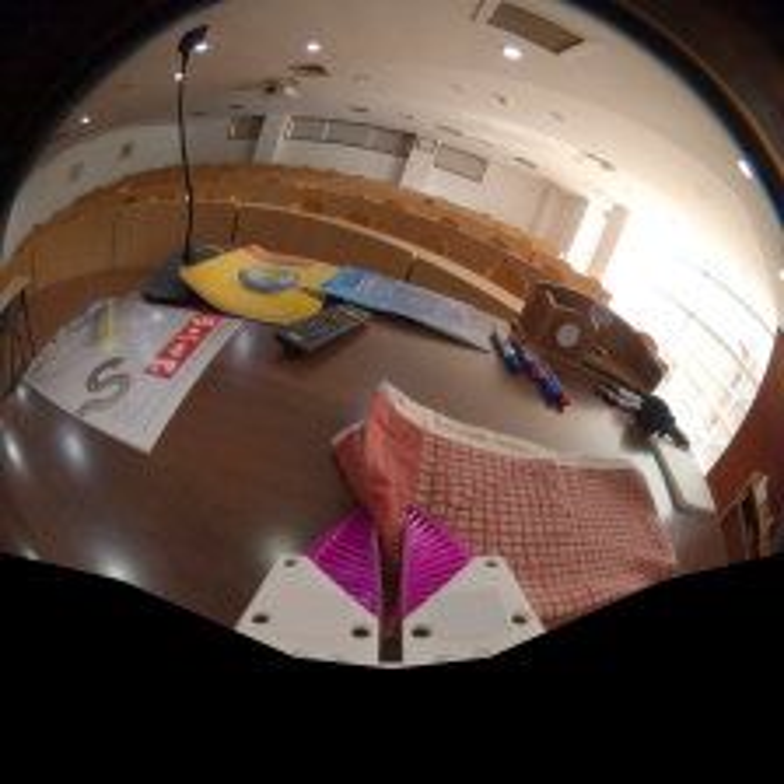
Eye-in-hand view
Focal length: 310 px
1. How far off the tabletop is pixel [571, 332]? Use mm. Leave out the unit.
68
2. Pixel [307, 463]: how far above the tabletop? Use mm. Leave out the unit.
0
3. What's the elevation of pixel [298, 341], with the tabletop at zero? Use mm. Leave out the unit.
20
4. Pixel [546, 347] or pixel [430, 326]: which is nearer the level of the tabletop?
pixel [430, 326]
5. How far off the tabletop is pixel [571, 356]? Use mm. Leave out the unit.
24
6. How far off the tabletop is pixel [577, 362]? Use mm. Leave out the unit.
18
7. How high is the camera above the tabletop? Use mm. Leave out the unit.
187
